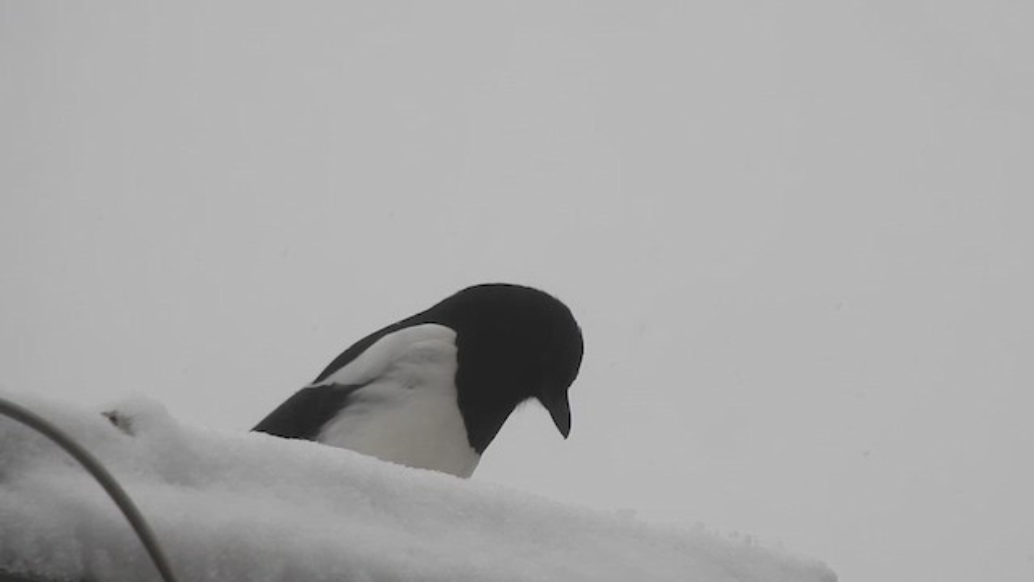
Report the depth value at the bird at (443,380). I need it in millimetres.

Around 1180 mm.

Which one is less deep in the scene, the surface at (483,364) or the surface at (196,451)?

It looks like the surface at (196,451) is nearer.

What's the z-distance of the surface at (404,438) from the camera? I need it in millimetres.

About 1139 mm from the camera.

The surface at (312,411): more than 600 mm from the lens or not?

Yes.

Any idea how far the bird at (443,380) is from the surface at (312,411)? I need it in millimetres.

Around 74 mm.

